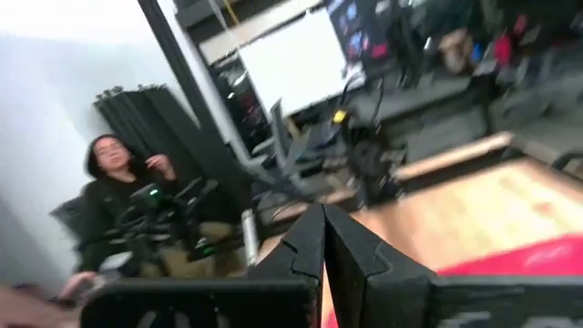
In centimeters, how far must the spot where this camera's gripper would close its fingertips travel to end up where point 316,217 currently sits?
1.8

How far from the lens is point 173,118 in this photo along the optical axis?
3.43 m

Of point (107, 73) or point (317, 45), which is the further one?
point (317, 45)

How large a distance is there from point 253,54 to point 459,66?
2266 mm

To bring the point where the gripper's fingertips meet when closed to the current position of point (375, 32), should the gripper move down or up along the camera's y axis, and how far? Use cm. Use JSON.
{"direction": "up", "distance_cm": 54.4}

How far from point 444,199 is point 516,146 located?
0.27 m

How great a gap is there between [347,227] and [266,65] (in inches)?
149.06

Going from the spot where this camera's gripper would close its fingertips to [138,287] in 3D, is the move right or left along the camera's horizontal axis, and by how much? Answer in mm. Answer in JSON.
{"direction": "left", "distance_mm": 29}

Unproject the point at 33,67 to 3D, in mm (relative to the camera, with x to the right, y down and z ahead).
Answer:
(-2316, -852, 2573)

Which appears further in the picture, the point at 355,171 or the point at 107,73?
the point at 107,73

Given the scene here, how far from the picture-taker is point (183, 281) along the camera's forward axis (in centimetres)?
3.5

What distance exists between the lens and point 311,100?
3.72m

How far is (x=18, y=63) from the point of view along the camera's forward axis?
250.0 cm

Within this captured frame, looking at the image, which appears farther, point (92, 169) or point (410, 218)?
point (92, 169)

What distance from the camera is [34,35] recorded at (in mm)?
2619

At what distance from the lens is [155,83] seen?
11.442 ft

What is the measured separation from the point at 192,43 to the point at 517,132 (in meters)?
3.87

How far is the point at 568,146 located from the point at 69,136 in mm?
4303

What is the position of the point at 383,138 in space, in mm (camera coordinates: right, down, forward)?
(193, -59, 653)

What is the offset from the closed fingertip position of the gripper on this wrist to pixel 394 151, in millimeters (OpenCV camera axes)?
(203, -47, 532)

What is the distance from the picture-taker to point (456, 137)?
3328 millimetres

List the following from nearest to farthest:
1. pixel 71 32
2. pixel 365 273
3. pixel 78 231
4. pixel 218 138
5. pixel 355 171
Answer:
pixel 365 273
pixel 355 171
pixel 218 138
pixel 78 231
pixel 71 32

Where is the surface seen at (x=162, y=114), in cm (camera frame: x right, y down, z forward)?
(-151.4, -57.1, 333.0)

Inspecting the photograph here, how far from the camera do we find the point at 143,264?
0.79 metres

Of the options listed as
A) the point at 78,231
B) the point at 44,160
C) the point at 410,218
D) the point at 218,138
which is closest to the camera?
the point at 410,218

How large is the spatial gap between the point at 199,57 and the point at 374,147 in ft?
12.47

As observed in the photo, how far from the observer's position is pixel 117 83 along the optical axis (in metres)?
3.12
